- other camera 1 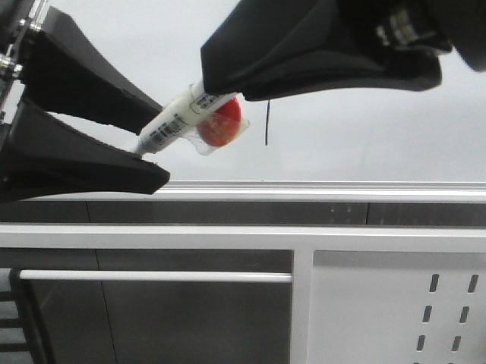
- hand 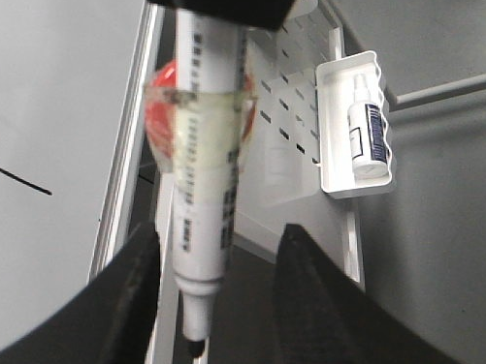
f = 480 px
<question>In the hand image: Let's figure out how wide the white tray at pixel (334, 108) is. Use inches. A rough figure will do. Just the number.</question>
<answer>3</answer>
